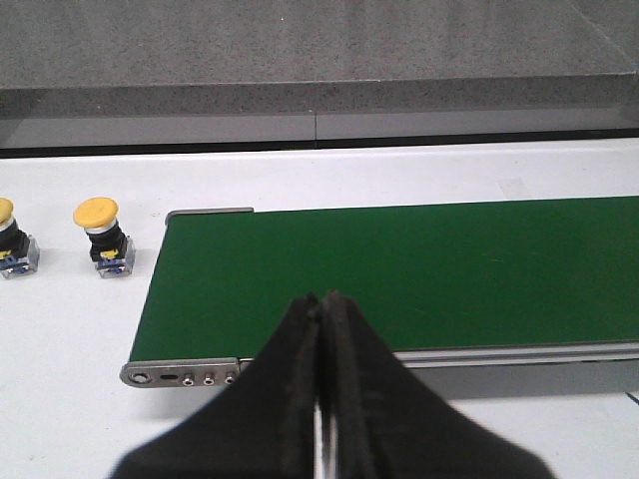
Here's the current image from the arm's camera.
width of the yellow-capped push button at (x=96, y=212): 4 cm.
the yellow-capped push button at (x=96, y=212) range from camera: 44 cm.
